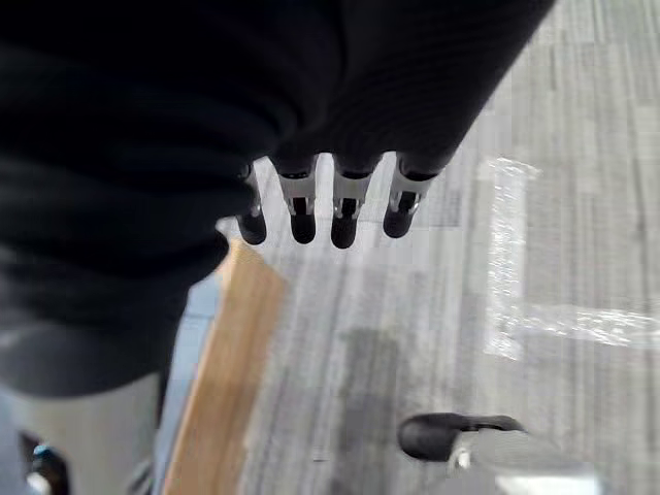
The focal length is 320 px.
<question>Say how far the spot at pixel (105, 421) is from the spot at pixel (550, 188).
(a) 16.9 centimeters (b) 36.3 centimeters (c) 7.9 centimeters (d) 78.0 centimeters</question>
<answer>d</answer>
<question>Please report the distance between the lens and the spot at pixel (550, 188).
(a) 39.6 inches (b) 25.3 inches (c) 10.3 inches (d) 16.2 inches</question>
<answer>b</answer>
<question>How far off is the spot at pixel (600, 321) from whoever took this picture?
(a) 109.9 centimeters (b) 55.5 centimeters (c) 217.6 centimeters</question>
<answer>b</answer>
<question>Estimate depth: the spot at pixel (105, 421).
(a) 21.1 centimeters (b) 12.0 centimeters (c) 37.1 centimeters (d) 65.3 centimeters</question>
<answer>b</answer>
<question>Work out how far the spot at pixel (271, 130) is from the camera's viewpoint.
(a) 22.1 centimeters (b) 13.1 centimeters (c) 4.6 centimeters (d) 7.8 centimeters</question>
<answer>d</answer>
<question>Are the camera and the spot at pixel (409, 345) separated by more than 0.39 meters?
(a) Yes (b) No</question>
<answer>a</answer>
